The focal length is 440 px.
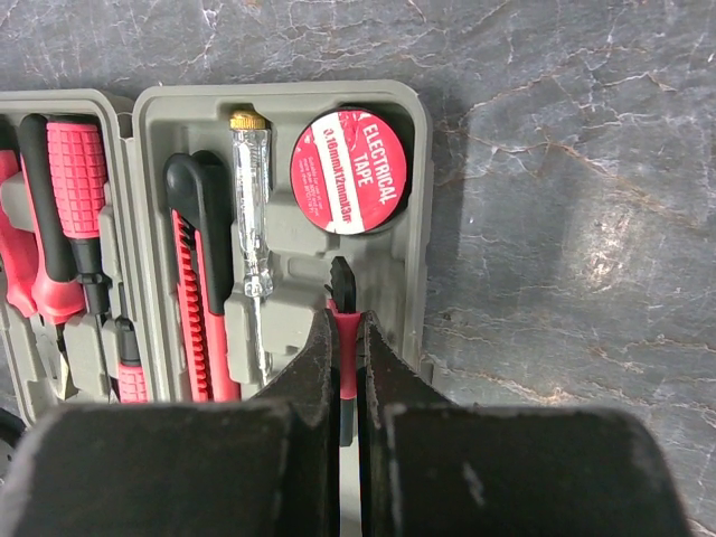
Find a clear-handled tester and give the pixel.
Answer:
[252, 213]

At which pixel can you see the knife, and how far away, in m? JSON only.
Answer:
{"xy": [196, 280], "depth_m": 0.193}

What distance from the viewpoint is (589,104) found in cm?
13.4

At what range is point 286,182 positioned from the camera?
17.0cm

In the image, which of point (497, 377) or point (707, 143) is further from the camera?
point (497, 377)

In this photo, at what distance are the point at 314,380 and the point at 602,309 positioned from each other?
109 mm

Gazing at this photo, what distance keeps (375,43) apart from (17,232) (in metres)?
0.22

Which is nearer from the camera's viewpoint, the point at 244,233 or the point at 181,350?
the point at 244,233

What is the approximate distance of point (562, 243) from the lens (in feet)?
0.48

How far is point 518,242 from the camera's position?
0.15 meters

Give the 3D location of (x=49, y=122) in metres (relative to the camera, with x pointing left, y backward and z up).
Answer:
(0.138, -0.195, 0.066)

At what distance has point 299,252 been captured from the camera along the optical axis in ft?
0.56

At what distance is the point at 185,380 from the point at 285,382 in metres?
0.14

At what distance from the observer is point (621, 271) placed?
14.2 centimetres

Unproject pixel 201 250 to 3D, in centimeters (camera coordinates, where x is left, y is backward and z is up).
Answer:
(6.5, -18.4, 0.9)

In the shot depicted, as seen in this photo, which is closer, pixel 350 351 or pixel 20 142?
pixel 350 351

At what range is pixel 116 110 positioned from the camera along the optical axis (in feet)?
0.59

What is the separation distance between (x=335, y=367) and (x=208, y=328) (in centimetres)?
11.4

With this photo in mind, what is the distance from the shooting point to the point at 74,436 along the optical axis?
0.03 metres
